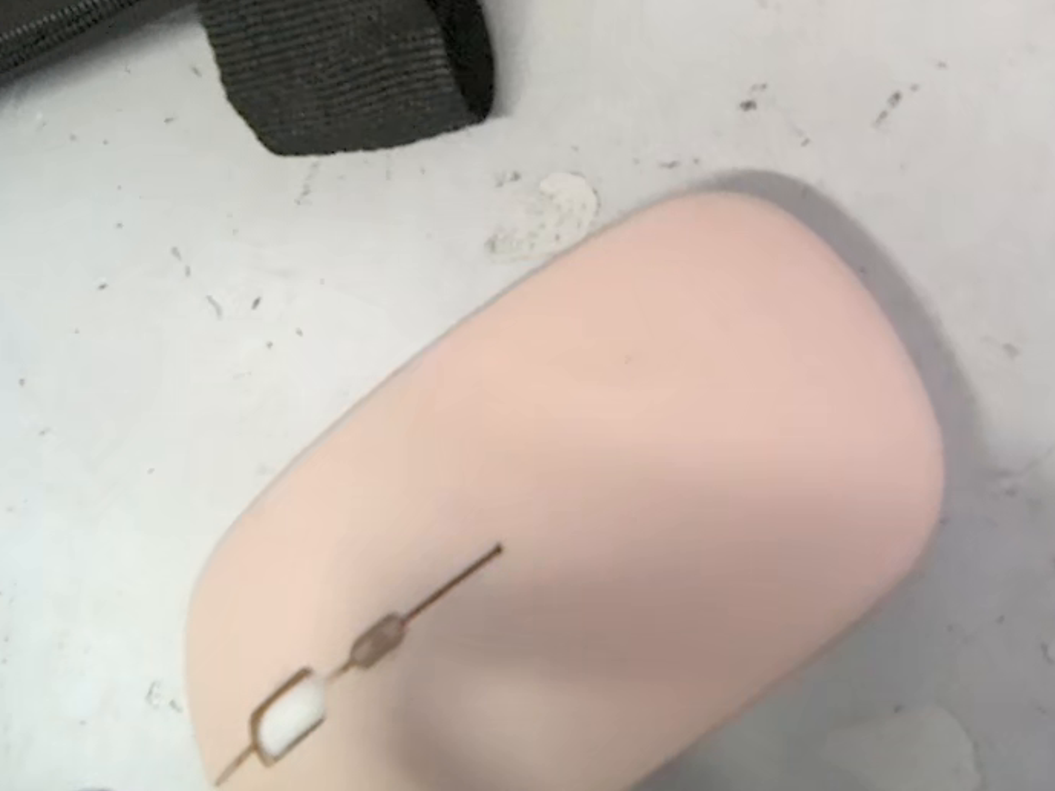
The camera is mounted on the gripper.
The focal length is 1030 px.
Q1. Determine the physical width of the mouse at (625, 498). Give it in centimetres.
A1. ~5.9 centimetres.

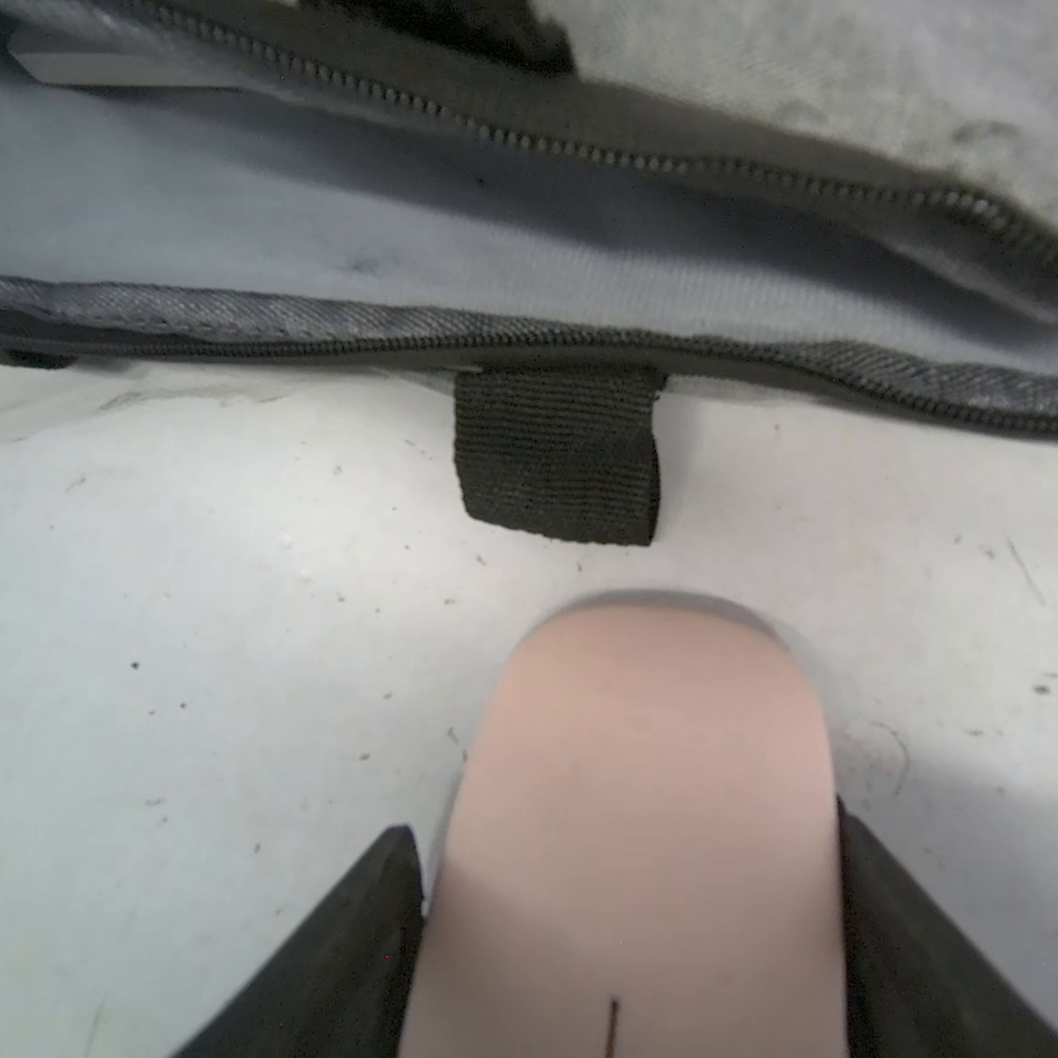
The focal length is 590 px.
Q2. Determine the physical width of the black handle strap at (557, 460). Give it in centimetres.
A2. ~3.7 centimetres.

